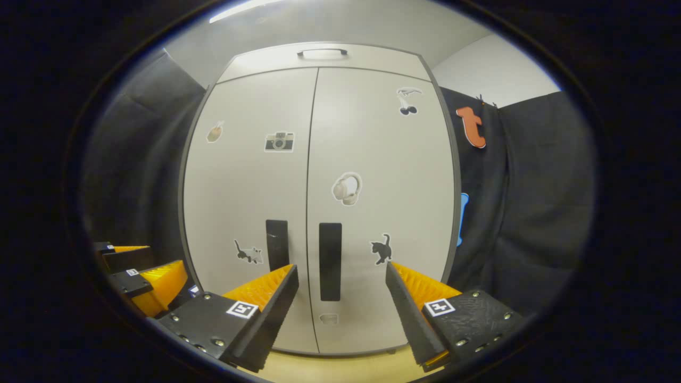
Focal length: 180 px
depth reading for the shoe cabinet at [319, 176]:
247 mm
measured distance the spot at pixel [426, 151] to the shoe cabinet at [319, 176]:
185 mm
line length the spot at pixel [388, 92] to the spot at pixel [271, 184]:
284 mm
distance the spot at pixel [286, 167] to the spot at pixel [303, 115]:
106 mm
